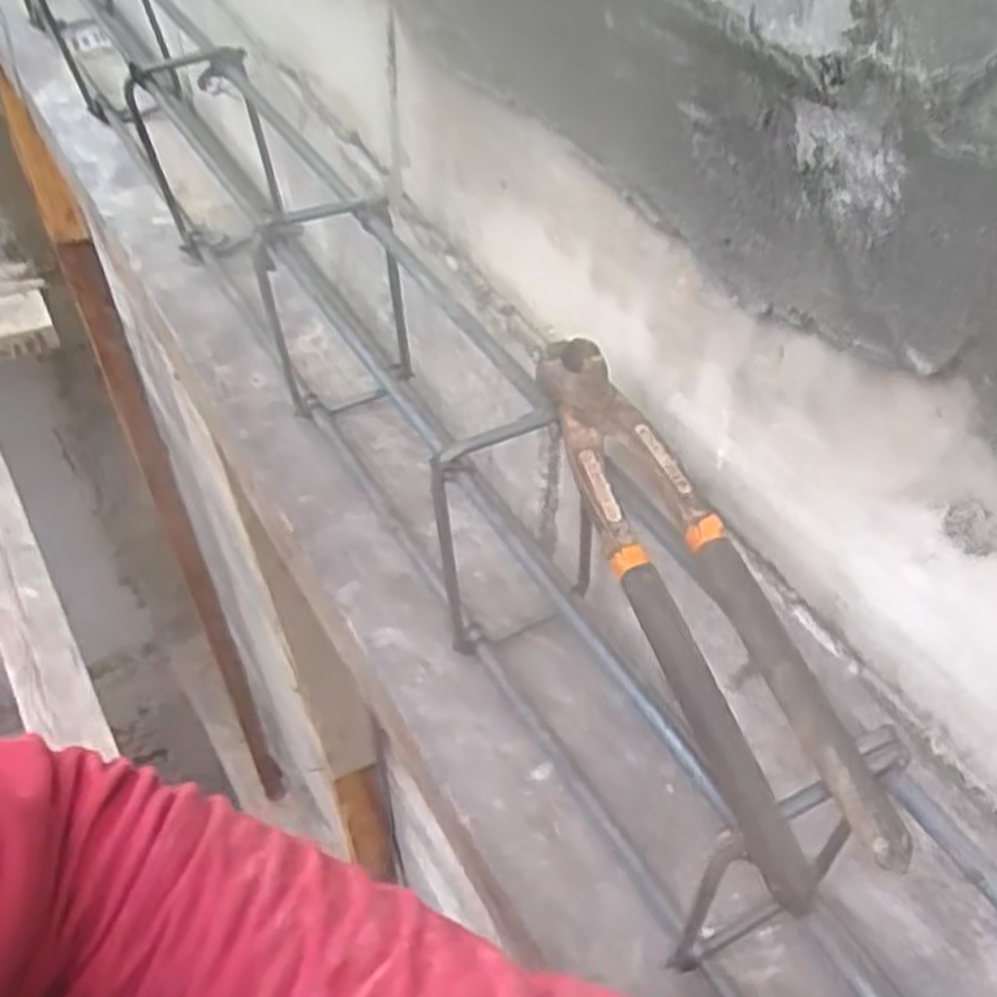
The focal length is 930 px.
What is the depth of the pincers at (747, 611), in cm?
31.6
